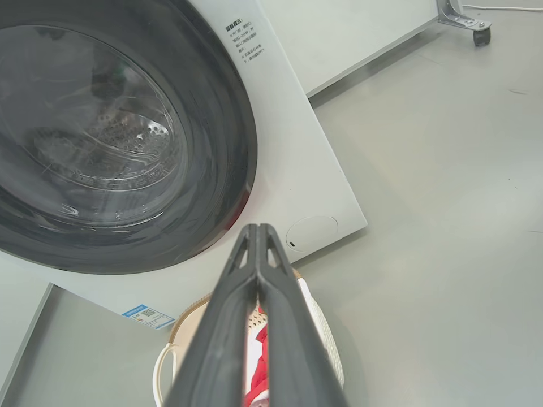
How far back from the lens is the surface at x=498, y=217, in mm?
It's roughly 490 mm from the lens.
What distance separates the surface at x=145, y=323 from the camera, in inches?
That's 26.1 in.
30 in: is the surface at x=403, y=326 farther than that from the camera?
no
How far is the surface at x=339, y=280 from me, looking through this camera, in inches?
Its depth is about 22.5 in.
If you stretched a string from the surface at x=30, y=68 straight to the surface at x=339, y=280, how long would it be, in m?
The distance is about 0.599 m.
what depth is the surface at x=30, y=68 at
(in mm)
Roughly 352 mm.
